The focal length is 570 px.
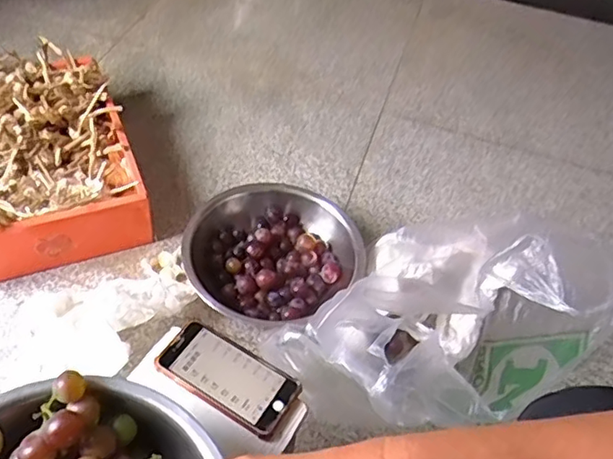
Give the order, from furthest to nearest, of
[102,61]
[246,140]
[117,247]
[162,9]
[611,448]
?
[162,9] → [102,61] → [246,140] → [117,247] → [611,448]

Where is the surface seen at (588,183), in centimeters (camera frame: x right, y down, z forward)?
(52.8, -8.5, 110.2)

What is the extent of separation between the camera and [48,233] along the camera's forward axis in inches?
31.49

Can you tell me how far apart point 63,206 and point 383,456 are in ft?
2.30

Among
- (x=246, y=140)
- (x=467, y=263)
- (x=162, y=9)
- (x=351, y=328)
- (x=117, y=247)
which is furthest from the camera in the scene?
(x=162, y=9)

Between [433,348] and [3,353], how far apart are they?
57.3 cm

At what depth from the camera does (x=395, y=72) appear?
133.9cm

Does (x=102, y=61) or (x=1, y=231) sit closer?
(x=1, y=231)

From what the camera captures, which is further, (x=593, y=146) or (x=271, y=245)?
(x=593, y=146)

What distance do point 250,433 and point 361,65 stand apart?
1002mm

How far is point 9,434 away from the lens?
1.438ft

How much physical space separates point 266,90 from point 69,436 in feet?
3.00

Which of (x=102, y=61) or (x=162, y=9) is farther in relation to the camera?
(x=162, y=9)

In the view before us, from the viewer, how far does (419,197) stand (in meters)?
1.06

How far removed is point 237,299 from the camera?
834mm

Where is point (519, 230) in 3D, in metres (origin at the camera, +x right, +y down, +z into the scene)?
(0.242, 0.002, 0.661)

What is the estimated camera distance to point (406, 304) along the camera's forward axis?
61.5cm

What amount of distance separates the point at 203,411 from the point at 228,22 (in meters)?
1.05

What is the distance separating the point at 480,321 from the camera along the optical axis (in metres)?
0.74

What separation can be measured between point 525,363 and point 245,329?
373 millimetres

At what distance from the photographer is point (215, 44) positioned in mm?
1306

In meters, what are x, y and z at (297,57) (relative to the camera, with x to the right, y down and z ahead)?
(-0.023, -0.397, 1.325)

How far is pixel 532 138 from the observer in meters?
1.20
